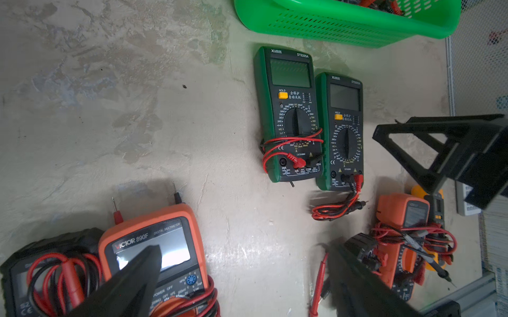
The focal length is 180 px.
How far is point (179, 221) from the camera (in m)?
0.165
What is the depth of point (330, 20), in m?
0.218
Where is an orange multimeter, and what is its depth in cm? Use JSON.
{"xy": [168, 229], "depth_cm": 16.2}
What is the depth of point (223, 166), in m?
0.227
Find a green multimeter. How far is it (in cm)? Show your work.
Location: (339, 90)
Opposite edges: (339, 74), (340, 191)
Span in pixels = sqrt((340 - 339)**2 + (191 - 74)**2) = 117 px
Real span ~ 16.5 cm
Distance from the camera = focal length * real span / span in pixels = 180 * 16.5 / 117 = 25.4 cm
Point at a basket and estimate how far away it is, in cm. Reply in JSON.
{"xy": [291, 17], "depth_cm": 20.9}
